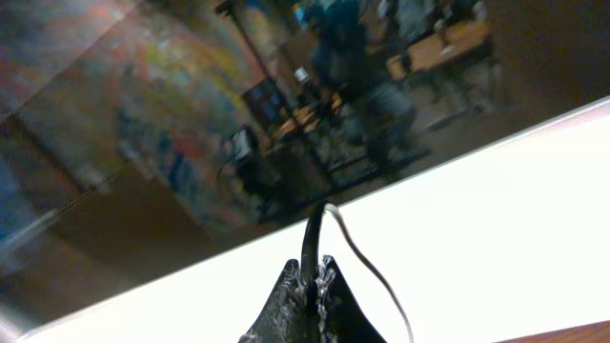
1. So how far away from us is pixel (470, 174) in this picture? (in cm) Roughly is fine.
approx. 46 centimetres
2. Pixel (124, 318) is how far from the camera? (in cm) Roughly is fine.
approx. 75 centimetres
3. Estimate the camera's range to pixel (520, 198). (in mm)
approx. 463 millimetres
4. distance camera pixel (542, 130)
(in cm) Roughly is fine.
approx. 43 centimetres
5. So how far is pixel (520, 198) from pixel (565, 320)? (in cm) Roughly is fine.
approx. 28 centimetres
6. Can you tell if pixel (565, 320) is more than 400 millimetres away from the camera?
yes
